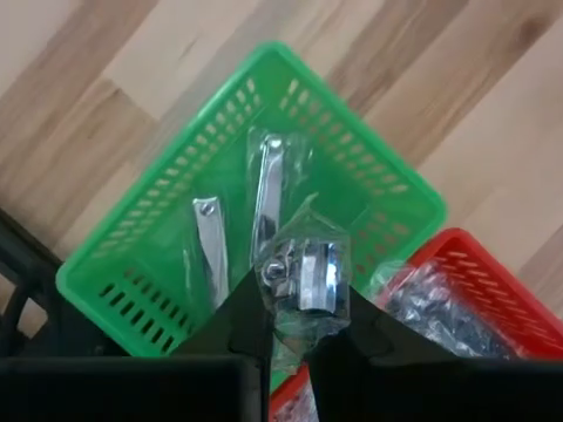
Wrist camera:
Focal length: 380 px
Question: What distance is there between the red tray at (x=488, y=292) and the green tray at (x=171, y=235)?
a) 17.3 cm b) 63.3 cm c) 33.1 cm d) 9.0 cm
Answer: a) 17.3 cm

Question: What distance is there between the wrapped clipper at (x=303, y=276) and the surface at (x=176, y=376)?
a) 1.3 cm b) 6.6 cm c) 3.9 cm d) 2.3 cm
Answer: c) 3.9 cm

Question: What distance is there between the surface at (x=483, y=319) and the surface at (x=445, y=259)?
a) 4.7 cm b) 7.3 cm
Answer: a) 4.7 cm

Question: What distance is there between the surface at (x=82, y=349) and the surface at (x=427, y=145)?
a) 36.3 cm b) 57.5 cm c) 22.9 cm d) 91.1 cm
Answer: c) 22.9 cm

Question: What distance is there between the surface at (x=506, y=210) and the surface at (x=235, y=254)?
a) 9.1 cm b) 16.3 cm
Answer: b) 16.3 cm

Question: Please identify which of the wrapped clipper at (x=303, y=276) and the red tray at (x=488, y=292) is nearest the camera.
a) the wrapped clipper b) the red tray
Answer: a) the wrapped clipper

